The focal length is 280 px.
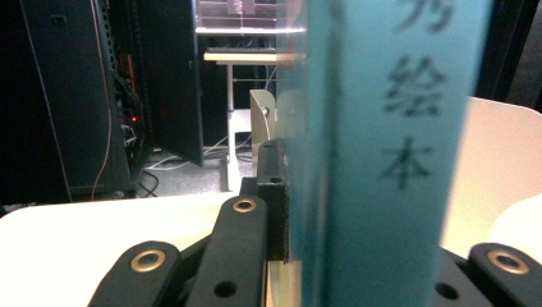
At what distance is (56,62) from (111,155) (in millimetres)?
436

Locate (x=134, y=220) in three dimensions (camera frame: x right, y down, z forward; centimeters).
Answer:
(-17.3, 8.5, 35.1)

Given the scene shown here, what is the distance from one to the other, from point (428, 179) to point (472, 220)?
298mm

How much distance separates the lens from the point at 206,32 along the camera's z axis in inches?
58.69

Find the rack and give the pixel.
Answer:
(262, 118)

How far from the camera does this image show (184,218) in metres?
0.36

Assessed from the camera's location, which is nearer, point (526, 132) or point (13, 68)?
point (526, 132)

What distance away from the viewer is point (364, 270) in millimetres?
43

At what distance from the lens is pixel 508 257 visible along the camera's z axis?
0.06 m

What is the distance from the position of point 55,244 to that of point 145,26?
1670 mm

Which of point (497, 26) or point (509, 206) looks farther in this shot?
point (497, 26)

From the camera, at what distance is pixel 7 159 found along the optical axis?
1.11 m

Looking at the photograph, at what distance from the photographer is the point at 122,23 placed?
1645 millimetres

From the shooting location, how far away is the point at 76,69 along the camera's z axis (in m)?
1.10

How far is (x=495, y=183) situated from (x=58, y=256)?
437 millimetres

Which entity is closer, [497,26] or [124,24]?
[497,26]

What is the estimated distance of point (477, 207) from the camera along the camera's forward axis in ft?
0.87

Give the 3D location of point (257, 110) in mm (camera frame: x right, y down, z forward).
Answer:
(-12, -38, 242)
